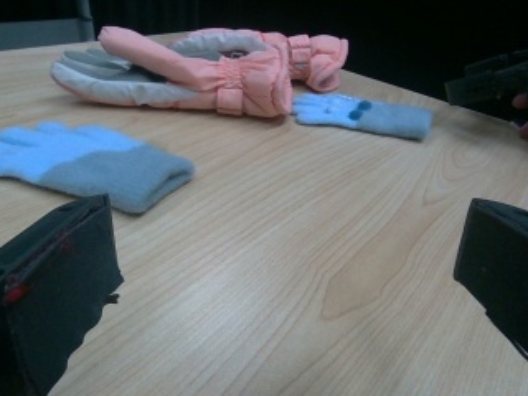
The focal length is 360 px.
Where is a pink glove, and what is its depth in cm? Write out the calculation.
Position in the image: (236, 86)
Endpoints: (59, 61), (287, 78)
Size in pixels = √((287 − 59)² + (78 − 61)²) = 229 px
True size ≈ 19.3 cm
Distance = focal length × true size / size in pixels = 360 × 19.3 / 229 = 30.3 cm
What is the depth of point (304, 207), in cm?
22.3
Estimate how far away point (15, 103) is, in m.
0.304
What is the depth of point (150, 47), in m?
0.297
